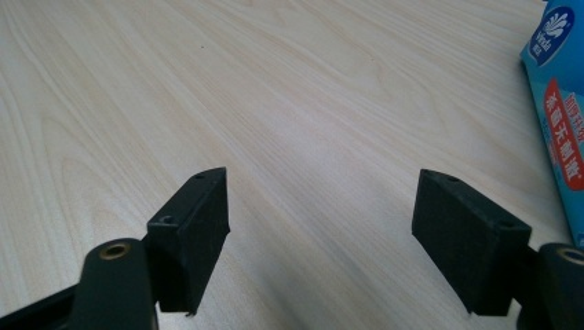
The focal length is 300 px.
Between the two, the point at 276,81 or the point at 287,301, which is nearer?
the point at 287,301

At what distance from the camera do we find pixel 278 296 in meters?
0.12

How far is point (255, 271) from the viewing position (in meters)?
0.13

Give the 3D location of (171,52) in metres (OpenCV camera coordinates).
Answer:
(-0.085, -0.081, 0.212)

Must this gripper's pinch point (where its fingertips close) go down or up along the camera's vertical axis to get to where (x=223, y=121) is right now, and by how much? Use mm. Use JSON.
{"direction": "up", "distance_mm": 34}

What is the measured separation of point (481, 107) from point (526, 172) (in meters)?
0.05

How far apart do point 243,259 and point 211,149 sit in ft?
0.21

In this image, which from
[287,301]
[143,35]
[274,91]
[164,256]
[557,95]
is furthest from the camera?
[143,35]

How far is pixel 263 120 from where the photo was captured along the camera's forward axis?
0.575ft

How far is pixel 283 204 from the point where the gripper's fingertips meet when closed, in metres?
0.04

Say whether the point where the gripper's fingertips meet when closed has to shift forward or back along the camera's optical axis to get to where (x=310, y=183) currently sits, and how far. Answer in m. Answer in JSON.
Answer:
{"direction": "forward", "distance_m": 0.039}

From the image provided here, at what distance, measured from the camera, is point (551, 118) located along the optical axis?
14.4 cm

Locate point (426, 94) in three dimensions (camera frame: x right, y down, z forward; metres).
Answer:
(0.083, -0.044, 0.183)

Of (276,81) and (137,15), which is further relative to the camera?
(137,15)

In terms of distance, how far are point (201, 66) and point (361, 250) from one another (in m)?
0.16

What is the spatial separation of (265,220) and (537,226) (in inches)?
4.95

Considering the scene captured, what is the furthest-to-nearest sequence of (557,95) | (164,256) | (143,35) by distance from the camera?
(143,35), (557,95), (164,256)

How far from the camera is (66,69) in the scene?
204 millimetres

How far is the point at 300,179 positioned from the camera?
0.15 m

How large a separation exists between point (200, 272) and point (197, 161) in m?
0.09

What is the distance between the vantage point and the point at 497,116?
0.17m

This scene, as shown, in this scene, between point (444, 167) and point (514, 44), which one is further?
point (514, 44)

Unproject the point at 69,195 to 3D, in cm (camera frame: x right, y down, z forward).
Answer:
(-11.3, 1.5, 15.1)

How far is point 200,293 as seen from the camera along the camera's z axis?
0.248ft

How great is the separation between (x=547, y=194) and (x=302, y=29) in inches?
7.17

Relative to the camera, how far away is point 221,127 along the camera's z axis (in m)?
0.17

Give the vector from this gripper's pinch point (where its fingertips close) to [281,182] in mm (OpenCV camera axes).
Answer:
(-14, 0, 40)
